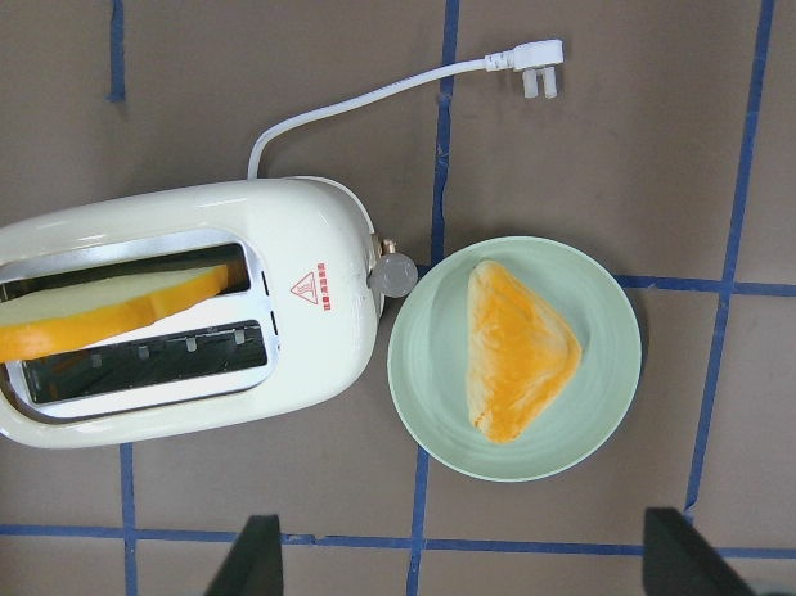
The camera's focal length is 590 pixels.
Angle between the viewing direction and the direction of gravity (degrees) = 10
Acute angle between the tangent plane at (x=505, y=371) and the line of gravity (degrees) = 82
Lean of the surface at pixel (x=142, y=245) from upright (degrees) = 71
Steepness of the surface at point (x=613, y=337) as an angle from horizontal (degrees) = 33
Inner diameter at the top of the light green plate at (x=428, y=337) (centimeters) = 19.1
